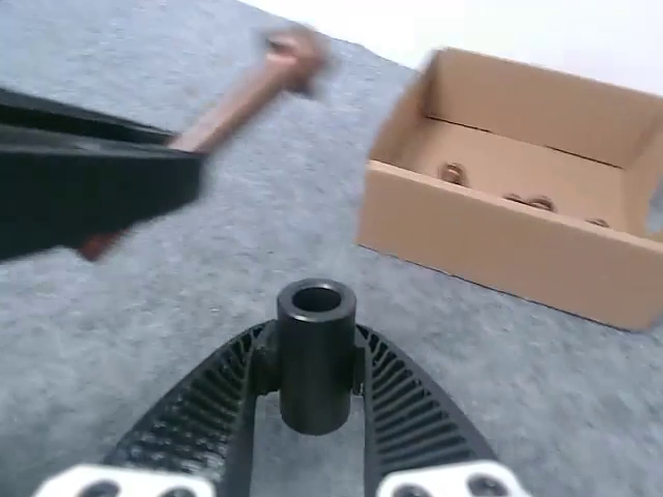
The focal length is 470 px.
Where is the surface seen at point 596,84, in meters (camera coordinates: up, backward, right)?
(0.129, -0.368, 0.200)

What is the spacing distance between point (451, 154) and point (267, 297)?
0.21m

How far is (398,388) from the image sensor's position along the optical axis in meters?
0.10

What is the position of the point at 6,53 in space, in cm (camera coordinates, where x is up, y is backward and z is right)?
(18.9, -44.7, -32.3)

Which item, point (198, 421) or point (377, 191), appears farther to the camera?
point (377, 191)

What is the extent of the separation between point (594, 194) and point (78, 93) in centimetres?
44.4

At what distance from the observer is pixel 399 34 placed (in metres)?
0.50

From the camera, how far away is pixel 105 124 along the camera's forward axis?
0.373 feet

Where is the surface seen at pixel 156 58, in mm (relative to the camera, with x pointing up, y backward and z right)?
(189, -464, -183)

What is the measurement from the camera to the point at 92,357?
247 mm

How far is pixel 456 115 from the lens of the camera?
42.4cm

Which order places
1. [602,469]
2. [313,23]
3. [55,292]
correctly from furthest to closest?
[313,23] > [55,292] > [602,469]

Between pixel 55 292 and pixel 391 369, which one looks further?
pixel 55 292

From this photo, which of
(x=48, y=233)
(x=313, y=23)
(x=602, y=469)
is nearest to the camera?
(x=48, y=233)

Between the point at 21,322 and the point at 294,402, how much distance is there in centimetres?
21.1

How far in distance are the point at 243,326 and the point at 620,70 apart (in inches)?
14.97

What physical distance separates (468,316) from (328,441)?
0.12 m

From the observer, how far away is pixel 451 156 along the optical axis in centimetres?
39.5

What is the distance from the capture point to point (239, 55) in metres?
0.48

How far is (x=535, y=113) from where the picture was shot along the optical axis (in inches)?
15.71

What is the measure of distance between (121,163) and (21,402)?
0.20 m

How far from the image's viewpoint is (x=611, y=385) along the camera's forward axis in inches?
10.42

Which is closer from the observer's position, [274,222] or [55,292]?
[55,292]
